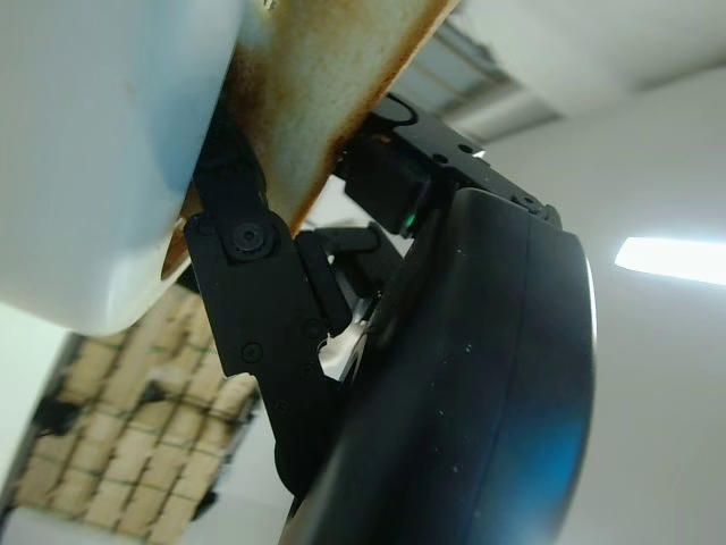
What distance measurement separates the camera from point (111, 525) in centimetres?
268.4

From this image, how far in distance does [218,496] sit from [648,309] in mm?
3404

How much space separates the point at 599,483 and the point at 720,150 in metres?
1.29

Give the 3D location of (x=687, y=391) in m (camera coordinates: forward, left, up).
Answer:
(1.049, -1.071, -0.395)

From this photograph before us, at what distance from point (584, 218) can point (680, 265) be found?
0.58 metres

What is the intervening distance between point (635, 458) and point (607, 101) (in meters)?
1.69

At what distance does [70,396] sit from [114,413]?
12.94 inches

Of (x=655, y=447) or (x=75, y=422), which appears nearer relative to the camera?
(x=655, y=447)

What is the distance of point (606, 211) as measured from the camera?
1.59 metres

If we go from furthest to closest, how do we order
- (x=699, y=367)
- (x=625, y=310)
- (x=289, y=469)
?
1. (x=625, y=310)
2. (x=699, y=367)
3. (x=289, y=469)

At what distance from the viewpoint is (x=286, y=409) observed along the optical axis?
69 mm

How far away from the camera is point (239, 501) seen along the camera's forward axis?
9.996 ft

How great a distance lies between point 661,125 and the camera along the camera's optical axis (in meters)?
1.46

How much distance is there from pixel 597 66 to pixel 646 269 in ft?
3.31

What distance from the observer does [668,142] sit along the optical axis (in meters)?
1.41

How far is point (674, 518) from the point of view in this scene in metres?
0.96

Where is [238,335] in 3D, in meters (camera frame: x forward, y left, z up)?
(0.072, 0.024, -0.015)

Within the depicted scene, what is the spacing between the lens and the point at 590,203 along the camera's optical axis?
1694mm

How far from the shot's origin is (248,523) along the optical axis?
3086 mm

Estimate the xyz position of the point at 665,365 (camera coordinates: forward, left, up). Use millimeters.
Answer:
(1131, -1067, -333)

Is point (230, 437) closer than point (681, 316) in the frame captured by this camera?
No

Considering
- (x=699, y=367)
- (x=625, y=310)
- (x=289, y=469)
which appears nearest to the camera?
(x=289, y=469)
